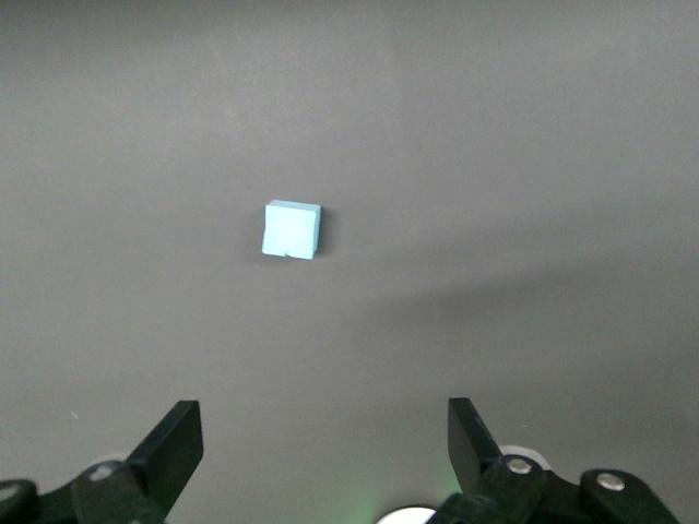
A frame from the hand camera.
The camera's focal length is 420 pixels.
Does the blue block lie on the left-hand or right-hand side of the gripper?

left

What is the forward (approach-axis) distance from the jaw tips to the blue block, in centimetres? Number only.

35.4

